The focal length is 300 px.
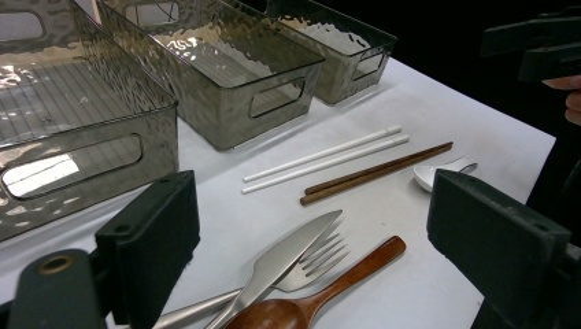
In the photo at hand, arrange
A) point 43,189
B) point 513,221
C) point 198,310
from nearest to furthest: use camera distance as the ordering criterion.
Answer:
point 513,221 → point 198,310 → point 43,189

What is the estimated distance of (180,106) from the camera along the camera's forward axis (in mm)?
327

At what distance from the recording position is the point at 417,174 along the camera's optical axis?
12.74 inches

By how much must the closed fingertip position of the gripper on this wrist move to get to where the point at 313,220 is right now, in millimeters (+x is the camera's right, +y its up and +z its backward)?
(11, -43, -160)

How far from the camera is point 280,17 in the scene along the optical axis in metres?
0.568

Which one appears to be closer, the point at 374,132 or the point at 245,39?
the point at 374,132

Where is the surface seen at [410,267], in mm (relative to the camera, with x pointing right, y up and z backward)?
(104, -89, -256)

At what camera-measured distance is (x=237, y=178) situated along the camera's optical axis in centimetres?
29.1

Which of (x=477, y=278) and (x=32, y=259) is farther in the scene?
(x=32, y=259)

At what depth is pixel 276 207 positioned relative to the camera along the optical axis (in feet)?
0.904

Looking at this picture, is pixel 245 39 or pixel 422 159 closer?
pixel 422 159

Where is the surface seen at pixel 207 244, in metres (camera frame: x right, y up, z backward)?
(-0.065, -0.063, -0.235)

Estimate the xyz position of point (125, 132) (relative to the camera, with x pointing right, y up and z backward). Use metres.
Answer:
(-0.119, 0.024, -0.214)

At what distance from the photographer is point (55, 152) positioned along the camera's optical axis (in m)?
0.188

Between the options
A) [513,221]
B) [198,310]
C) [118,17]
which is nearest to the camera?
[513,221]

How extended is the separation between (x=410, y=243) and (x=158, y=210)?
0.257 meters

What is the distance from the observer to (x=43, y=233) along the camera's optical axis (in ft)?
0.703

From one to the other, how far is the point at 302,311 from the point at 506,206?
0.530ft

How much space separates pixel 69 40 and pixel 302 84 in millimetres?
297

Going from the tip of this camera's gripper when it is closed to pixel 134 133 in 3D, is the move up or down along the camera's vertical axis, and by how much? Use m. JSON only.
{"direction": "up", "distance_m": 0.031}

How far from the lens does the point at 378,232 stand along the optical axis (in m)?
0.278

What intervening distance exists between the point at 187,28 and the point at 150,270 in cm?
49.2

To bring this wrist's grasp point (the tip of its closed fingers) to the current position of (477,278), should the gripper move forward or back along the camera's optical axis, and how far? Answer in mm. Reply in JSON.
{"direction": "back", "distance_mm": 36}

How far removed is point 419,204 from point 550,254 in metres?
0.271

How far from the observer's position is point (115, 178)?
23.3 cm

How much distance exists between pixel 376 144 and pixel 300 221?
167 millimetres

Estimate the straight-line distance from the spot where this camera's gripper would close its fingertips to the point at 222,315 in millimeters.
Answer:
133
